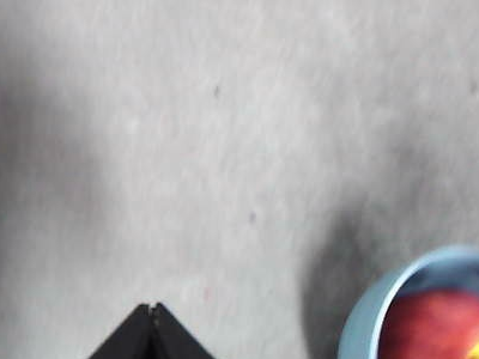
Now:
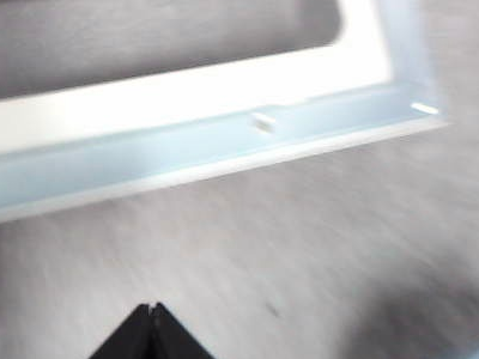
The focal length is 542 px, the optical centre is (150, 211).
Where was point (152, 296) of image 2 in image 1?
[154, 184]
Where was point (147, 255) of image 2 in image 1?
[154, 151]
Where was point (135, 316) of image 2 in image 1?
on the gripper
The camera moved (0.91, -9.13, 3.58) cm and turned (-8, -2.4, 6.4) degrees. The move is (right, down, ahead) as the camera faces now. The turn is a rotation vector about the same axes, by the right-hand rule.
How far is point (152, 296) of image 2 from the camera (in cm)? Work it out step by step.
Same point in image 1: (154, 184)
Lens distortion: small
Corrected for the turn = (154, 184) rotated by (8, 2.4, -6.4) degrees = (170, 106)
Parallax in y = 106 - 296 = -190 px
Pixels from centre = 106 - 211 = -105 px
Depth = (focal length * move down - pixels from centre * move ahead) / parallax = (542 * (-9.13) - (-105) * 3.58) / (-190) = (-4948.46 - (-375.9)) / (-190) = -4572.56 / (-190) = 24.1 cm
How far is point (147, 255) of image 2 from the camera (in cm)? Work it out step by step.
Same point in image 1: (154, 151)
Lens distortion: small
Corrected for the turn = (154, 151) rotated by (8, 2.4, -6.4) degrees = (166, 71)
Parallax in y = 71 - 255 = -184 px
Pixels from centre = 71 - 211 = -140 px
Depth = (focal length * move down - pixels from centre * move ahead) / parallax = (542 * (-9.13) - (-140) * 3.58) / (-184) = (-4948.46 - (-501.2)) / (-184) = -4447.26 / (-184) = 24.2 cm
